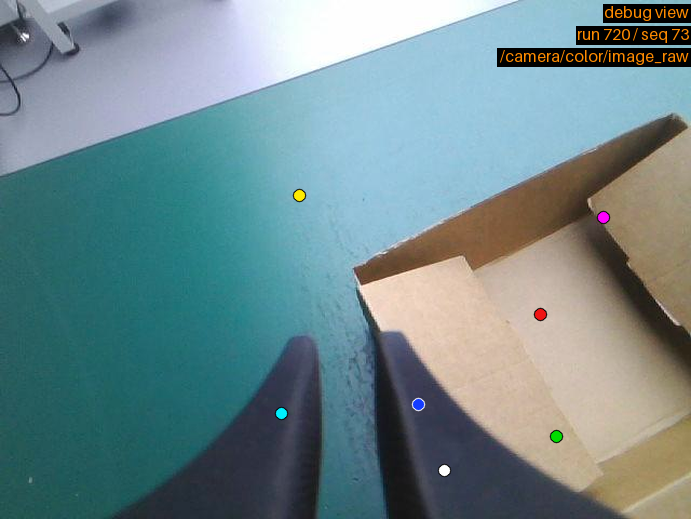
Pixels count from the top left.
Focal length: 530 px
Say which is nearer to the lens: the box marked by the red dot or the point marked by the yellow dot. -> the box marked by the red dot
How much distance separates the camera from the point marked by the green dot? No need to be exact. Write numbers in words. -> thirty-four centimetres
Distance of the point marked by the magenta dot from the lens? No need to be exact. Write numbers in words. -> forty-four centimetres
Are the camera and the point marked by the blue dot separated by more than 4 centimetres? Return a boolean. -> true
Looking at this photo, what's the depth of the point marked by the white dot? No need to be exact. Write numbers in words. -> seven centimetres
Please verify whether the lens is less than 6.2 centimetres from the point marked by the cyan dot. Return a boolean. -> false
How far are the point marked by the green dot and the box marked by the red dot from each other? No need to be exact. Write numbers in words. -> fourteen centimetres
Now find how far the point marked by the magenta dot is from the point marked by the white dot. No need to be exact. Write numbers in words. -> forty-three centimetres
